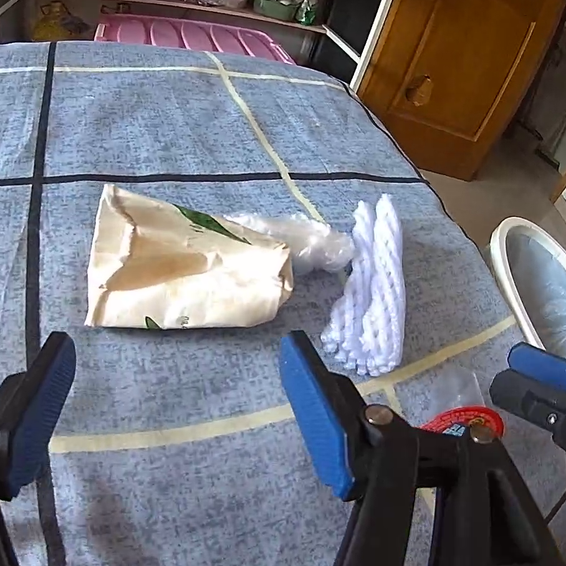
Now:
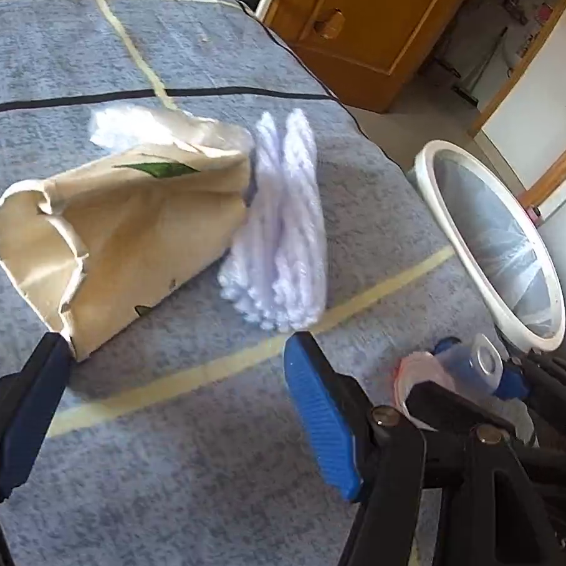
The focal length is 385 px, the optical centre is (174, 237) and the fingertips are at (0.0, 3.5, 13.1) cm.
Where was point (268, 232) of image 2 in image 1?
[359, 298]
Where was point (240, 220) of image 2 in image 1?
[342, 291]
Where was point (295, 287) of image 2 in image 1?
[375, 339]
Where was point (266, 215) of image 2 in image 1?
[358, 284]
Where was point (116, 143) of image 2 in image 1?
[257, 220]
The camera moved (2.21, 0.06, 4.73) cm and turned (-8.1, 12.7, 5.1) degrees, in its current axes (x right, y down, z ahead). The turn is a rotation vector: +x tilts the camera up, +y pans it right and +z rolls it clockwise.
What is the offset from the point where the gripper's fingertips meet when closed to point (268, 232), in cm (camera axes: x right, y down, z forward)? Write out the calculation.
In image 1: (359, 298)
Lens distortion: too large to triangulate
Estimated depth ≈ 15.0 cm
Right of the camera = (x − centre x) × depth ÷ focal length = (268 − 174) × 15.0 ÷ 385 = 3.7 cm
Down from the camera = (y − centre y) × depth ÷ focal length = (232 − 237) × 15.0 ÷ 385 = -0.2 cm
Offset = (right, down, depth) − fingertips = (3.7, -0.2, 15.0) − (0.0, 3.5, 13.1) = (3.7, -3.7, 1.9) cm
Between the fingers? no
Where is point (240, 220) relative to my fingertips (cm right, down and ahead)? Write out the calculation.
In image 1: (342, 291)
Lens distortion: too large to triangulate
Estimated depth ≈ 14.9 cm
Right of the camera = (x − centre x) × depth ÷ focal length = (240 − 174) × 14.9 ÷ 385 = 2.6 cm
Down from the camera = (y − centre y) × depth ÷ focal length = (220 − 237) × 14.9 ÷ 385 = -0.7 cm
Offset = (right, down, depth) − fingertips = (2.6, -0.7, 14.9) − (0.0, 3.5, 13.1) = (2.6, -4.2, 1.8) cm
Between the fingers? no
